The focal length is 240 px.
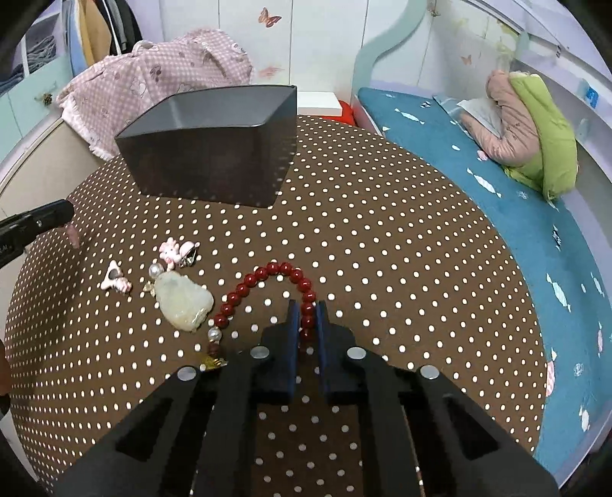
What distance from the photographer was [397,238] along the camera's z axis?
0.164m

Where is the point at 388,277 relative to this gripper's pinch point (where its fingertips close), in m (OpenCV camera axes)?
(0.052, -0.018, 0.017)

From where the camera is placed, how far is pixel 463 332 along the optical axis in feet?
0.399

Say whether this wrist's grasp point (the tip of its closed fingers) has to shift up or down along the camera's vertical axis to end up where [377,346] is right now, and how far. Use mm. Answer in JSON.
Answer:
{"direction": "down", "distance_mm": 18}

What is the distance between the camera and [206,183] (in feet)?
0.546

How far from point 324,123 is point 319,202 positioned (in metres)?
0.146

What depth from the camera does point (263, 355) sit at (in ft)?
0.245

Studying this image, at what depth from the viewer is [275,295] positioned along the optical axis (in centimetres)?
13.8

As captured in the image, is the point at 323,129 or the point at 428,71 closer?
the point at 323,129

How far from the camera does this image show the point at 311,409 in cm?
10.0

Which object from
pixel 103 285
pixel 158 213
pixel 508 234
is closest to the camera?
pixel 103 285

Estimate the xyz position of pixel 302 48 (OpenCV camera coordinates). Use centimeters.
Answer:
(-1.6, -112.2, 96.4)

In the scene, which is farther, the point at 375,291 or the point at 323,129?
the point at 323,129

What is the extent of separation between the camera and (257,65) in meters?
1.035

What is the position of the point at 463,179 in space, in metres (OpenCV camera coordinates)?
(0.568, -0.251, 0.686)

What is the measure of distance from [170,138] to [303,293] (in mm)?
139

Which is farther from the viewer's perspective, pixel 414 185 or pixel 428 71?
pixel 428 71

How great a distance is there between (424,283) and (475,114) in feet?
4.240

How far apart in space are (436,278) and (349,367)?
4.23 inches

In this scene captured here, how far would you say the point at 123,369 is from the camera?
0.101m

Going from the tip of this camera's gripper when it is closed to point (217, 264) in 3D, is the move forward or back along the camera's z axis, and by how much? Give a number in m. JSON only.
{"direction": "forward", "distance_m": 0.021}

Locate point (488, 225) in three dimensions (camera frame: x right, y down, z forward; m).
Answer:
(0.175, -0.023, 0.176)

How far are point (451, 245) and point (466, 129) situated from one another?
4.206 feet

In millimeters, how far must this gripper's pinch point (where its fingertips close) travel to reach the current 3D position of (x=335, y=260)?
42

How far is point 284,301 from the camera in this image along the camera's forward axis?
0.136m

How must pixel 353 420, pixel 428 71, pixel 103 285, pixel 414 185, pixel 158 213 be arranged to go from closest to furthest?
pixel 353 420
pixel 103 285
pixel 158 213
pixel 414 185
pixel 428 71

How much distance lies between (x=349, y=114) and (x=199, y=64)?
79.9 cm
